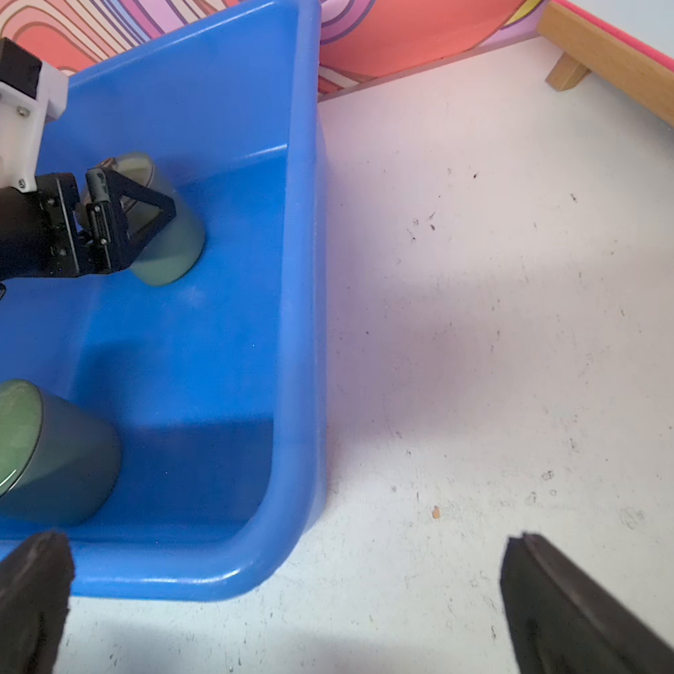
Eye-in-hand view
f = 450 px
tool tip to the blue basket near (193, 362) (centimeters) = 29
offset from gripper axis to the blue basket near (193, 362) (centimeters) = left: 9, down: 12
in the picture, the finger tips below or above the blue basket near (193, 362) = below
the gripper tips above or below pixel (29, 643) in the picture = above
